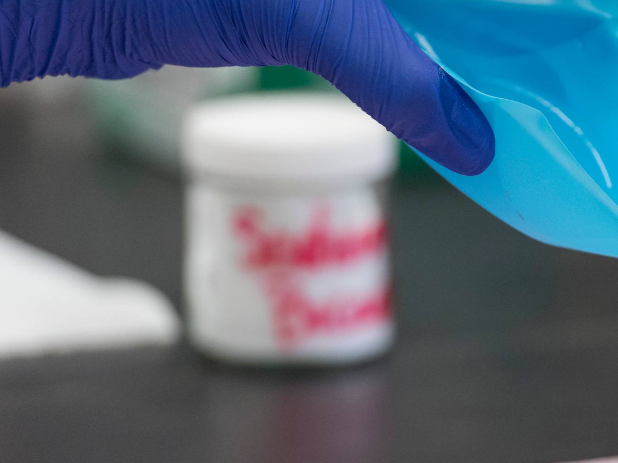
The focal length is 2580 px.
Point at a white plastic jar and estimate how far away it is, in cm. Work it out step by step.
Location: (287, 231)
Edges: (276, 94), (298, 362)
Size in the image = √((298 - 276)² + (362 - 94)²) = 269 px
Physical size ≈ 8.6 cm
Distance = focal length × physical size / size in the image = 2580 × 8.6 / 269 = 82.5 cm
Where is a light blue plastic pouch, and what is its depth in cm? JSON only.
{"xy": [560, 114], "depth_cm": 63.8}
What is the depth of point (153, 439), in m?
0.77
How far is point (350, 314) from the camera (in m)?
0.83
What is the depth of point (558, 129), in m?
0.63
